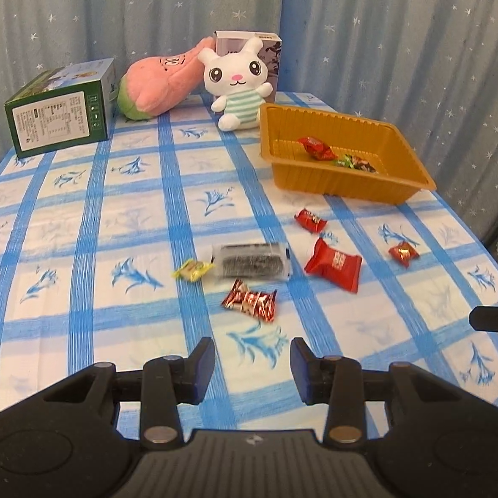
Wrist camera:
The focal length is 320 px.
Query: Compare the depth of the larger red pillow packet at <333, 263> and the starred blue curtain at <430, 62>. Which is farther?
Result: starred blue curtain
Query: When you look at this photo, can you tell me which of the two, the yellow candy at <193, 269> or the red-wrapped candy at <316, 149>, is positioned farther away from the camera that took it?
Result: red-wrapped candy
Query: How far apart, point to point, are the green carton at <62, 110> and the blue-checked tablecloth at <92, 237> (centimeters)?
Result: 30.5
Query: I want to know how far the small red candy at <310, 220> is from the camera. Use centimeters.
Result: 40.3
Query: If I'm looking through this camera, how far away is the pink plush at <161, 84> (centimeters)?
Result: 53.5
Query: Width across the larger red pillow packet at <333, 263>, please. Use centimeters.
Result: 3.7
